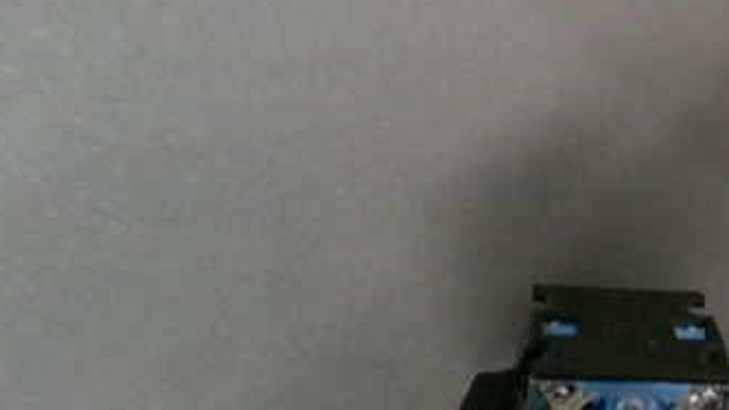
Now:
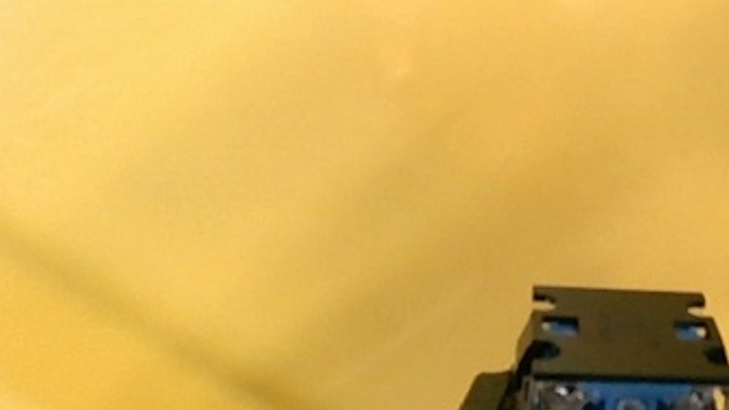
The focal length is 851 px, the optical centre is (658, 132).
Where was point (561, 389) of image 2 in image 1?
moved
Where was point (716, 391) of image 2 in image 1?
moved
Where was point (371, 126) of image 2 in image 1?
out of view
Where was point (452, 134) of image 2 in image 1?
out of view
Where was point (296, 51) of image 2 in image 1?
out of view
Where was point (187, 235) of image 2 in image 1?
out of view
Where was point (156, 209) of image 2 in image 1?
out of view
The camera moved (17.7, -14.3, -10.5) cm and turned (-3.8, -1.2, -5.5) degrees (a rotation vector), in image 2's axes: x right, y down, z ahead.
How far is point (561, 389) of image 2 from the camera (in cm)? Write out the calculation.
Match in image 1: it moved, so can't triangulate
Estimated depth ≈ 13.2 cm
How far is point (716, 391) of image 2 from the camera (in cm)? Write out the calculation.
Match in image 1: it moved, so can't triangulate
Estimated depth ≈ 13.7 cm
